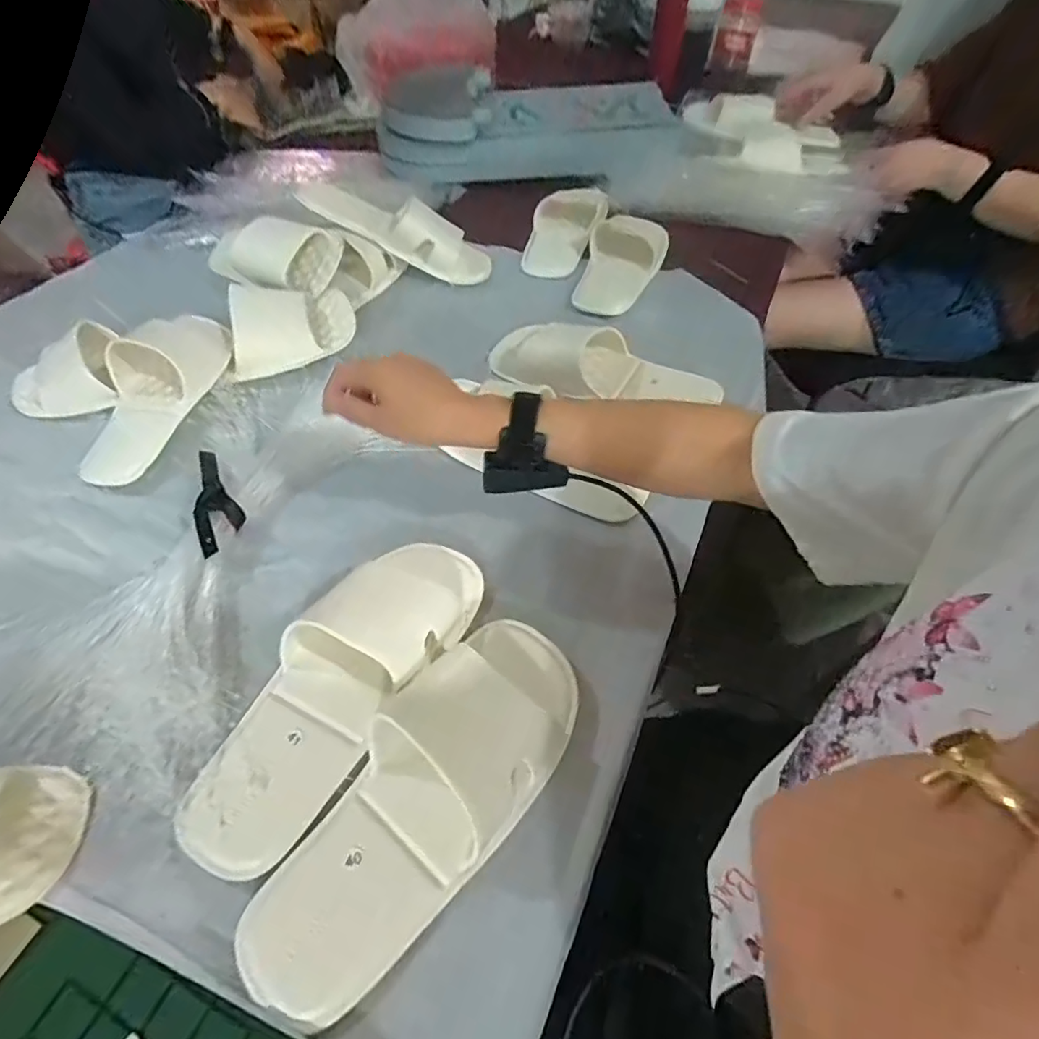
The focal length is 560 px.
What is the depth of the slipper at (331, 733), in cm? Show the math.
Edge pixels: (443, 545), (192, 860)
Actual span across the line of sight: about 30.2 cm
Span in pixels = sqrt((443 - 192)^2 + (860 - 545)^2) = 403 px
Depth = focal length * actual span / span in pixels = 560 * 30.2 / 403 = 42.0 cm
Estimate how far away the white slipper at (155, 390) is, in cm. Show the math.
Edge pixels: (211, 319), (84, 482)
Actual span across the line of sight: about 22.1 cm
Span in pixels = sqrt((211 - 84)^2 + (482 - 319)^2) = 207 px
Depth = focal length * actual span / span in pixels = 560 * 22.1 / 207 = 59.8 cm
